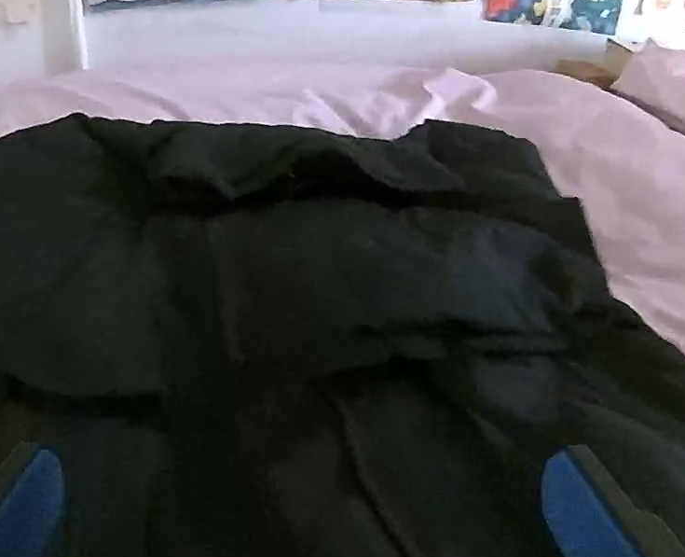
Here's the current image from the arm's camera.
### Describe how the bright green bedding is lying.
The bedding is pink, and it's rumpled.

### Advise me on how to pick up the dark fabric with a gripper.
Pinch one of its raised folds and lift slowly, since the cloth is soft and will sag.

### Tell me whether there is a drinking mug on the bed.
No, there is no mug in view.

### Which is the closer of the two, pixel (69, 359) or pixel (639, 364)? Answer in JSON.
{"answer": "pixel (69, 359)"}

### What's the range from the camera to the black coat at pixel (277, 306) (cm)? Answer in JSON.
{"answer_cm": 34.4}

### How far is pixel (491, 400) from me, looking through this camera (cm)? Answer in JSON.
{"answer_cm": 33.8}

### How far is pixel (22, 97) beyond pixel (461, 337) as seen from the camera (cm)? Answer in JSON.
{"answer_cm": 12.5}

